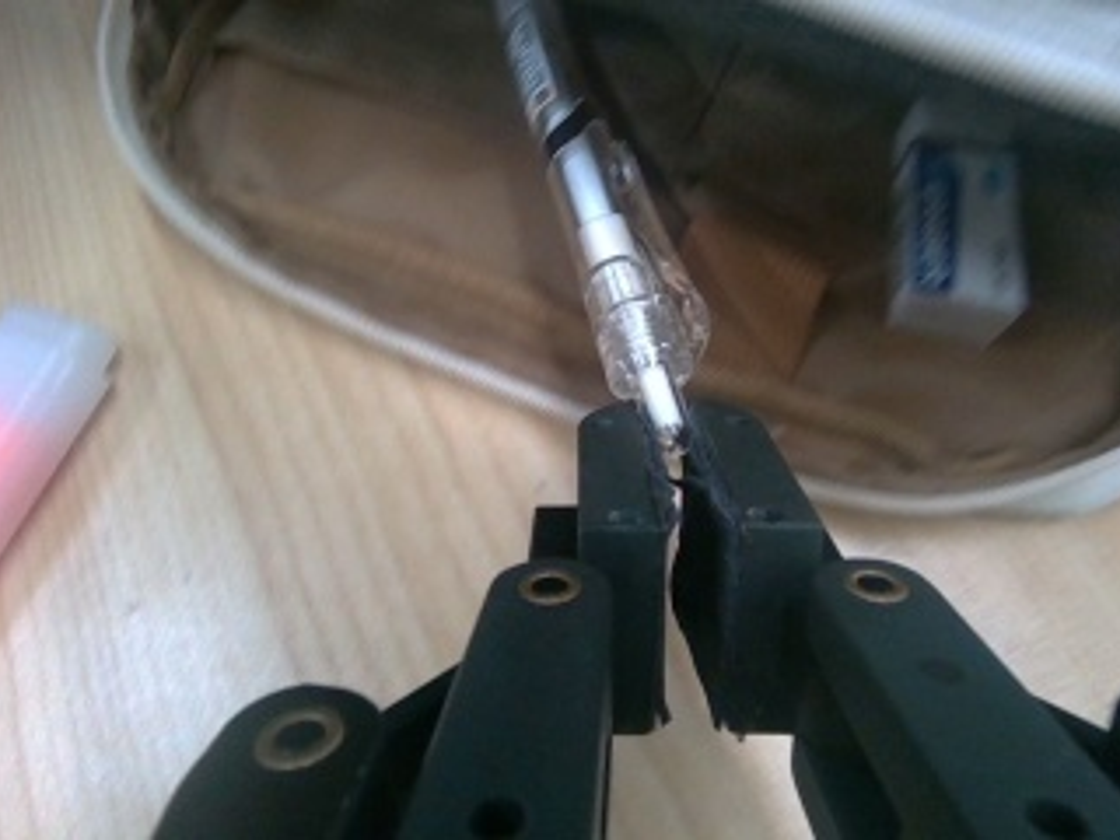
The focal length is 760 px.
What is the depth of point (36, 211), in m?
0.17
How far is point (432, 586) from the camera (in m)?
0.13
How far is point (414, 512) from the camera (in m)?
0.13
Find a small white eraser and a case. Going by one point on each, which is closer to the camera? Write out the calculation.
Small white eraser: at (953, 218), depth ≈ 12.5 cm
Case: at (383, 246), depth ≈ 14.7 cm
Depths: 12.5 < 14.7
Closer: small white eraser
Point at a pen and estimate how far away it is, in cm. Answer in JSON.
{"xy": [600, 211], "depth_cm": 10.6}
